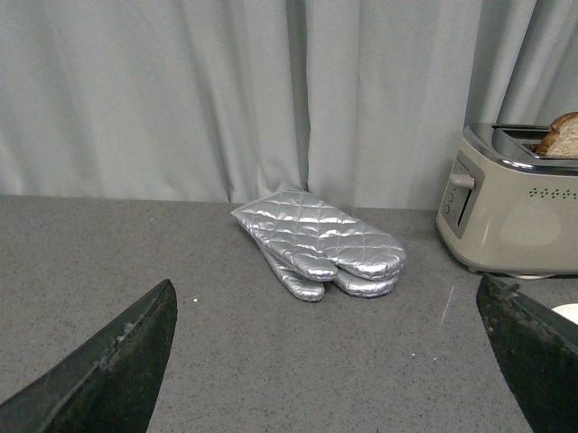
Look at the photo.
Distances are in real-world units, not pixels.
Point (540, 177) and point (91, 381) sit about 50.6cm from each other.
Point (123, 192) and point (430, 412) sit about 62.0cm from each other.
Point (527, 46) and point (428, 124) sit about 17.6cm from each other.
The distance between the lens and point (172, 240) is 59.1cm.
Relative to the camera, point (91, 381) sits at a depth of 6.3cm.
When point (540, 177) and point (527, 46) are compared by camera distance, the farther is point (527, 46).
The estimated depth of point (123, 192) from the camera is 69.1cm.
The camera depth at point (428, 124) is 59.5cm.
